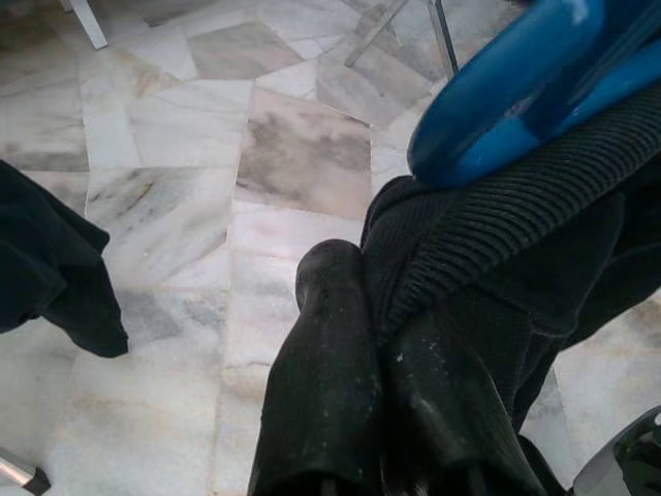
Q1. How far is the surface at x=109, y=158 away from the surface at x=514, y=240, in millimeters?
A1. ~1104 millimeters

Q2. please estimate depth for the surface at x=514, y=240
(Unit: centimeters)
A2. ~6.9 centimeters

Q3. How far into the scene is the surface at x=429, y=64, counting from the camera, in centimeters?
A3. ~115.4 centimeters

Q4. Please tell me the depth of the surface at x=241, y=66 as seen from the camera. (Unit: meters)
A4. ~1.151 meters

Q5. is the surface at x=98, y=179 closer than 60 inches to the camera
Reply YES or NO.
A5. YES

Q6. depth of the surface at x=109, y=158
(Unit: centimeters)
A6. ~99.0 centimeters

